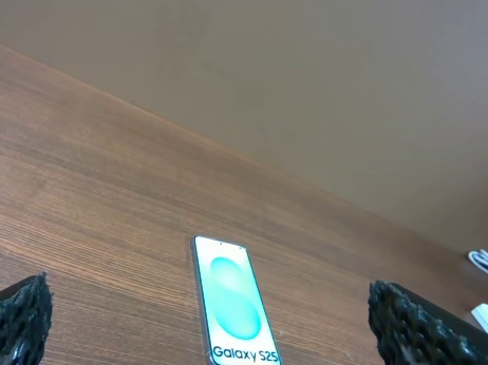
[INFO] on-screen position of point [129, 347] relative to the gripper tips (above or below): below
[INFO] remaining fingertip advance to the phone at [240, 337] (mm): 136
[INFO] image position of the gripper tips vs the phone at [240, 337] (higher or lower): higher
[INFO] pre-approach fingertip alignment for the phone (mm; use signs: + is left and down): -20, +187
